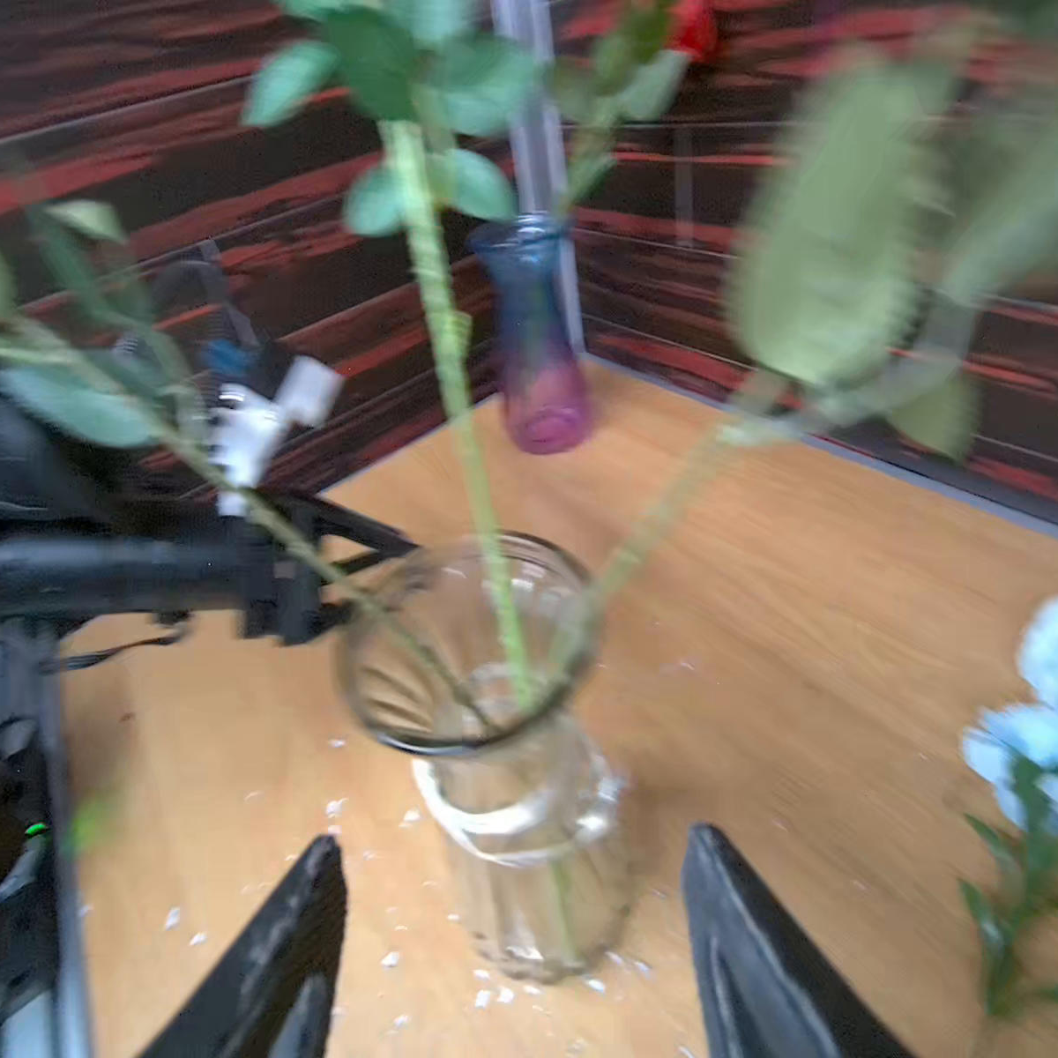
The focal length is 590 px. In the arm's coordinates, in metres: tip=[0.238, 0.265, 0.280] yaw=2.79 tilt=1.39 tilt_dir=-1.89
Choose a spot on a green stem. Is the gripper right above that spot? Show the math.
Green stem: pixel (405, 141)
Spot straight below the gripper: below the picture
Offset right in the picture: about -0.025 m
Offset up in the picture: about 0.216 m
Picture right, in the arm's axes = (cos(yaw), sin(yaw)) = (cos(2.79), sin(2.79)) = (-0.939, 0.344)
Picture up, in the arm's axes = (-sin(yaw), cos(yaw)) = (-0.344, -0.939)
Move = offset right * picture right + offset up * picture up = -0.025 * (-0.939, 0.344) + 0.216 * (-0.344, -0.939) = (-0.051, -0.211) m
New position = tip + move = (0.238, 0.265) + (-0.051, -0.211) = (0.187, 0.054) m
Length of the move = sqrt((-0.051)^2 + (-0.211)^2) = 0.217 m
Lined up (within 0.02 m)? 0.217 >= 0.02, so no
